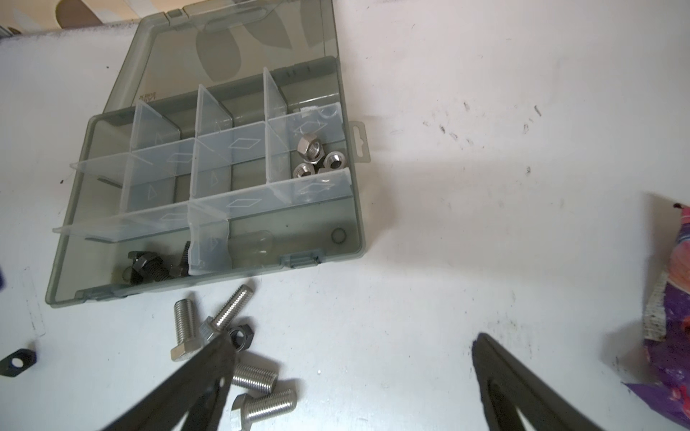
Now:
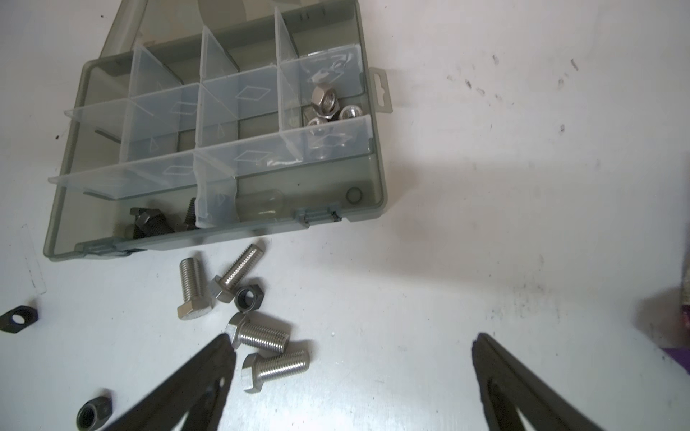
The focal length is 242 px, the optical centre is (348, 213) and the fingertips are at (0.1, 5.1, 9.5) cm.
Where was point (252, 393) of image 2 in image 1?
out of view
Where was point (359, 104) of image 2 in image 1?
[342, 150]
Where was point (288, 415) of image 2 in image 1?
out of view
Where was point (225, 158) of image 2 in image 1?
[218, 205]
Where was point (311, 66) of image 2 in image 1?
[297, 120]
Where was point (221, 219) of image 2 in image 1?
[213, 264]
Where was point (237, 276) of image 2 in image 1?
[227, 317]
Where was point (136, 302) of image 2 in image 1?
[132, 343]
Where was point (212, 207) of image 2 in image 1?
[205, 253]
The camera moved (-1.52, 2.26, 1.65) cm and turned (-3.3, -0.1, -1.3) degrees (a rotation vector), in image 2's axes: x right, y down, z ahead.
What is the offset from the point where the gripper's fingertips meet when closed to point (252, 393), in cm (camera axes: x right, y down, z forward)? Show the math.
In image 1: out of view, so can't triangulate
Depth by eye ≈ 19.2 cm
Right of the camera ≈ -7.7 cm
Down from the camera ≈ 13.4 cm
From the fingertips = (right, down, depth) - fingertips = (-7.7, 13.4, 19.2) - (0.1, 5.1, 9.5) = (-7.8, 8.3, 9.7) cm
If I closed now, would that point be between the fingertips? no
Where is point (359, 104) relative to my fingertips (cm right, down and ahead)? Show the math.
In image 1: (342, 150)
Lens distortion: small, but non-square pixels can throw off triangulation
Depth by eye ≈ 24.8 cm
Right of the camera ≈ 1.1 cm
Down from the camera ≈ -10.4 cm
From the fingertips = (right, down, depth) - fingertips = (1.1, -10.4, 24.8) - (0.1, 5.1, 9.5) = (1.0, -15.5, 15.3) cm
If I closed now, would that point be between the fingertips? no
